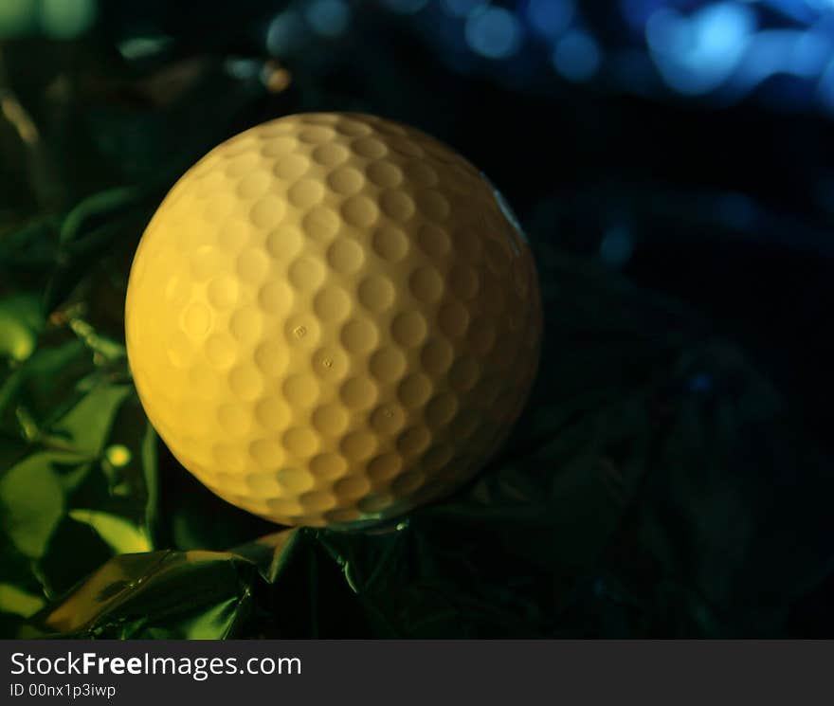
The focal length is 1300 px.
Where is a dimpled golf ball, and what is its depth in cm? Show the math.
Location: (333, 320)
Opposite edges: (136, 389), (529, 252)
Size in the image = √((529 - 136)² + (389 - 252)²) = 416 px
Real size ≈ 4.3 cm
Distance from the camera = focal length · real size / size in the image = 1300 · 4.3 / 416 = 13.4 cm
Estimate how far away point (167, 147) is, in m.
0.173
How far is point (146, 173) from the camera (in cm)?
17.2
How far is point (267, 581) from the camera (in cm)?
14.2
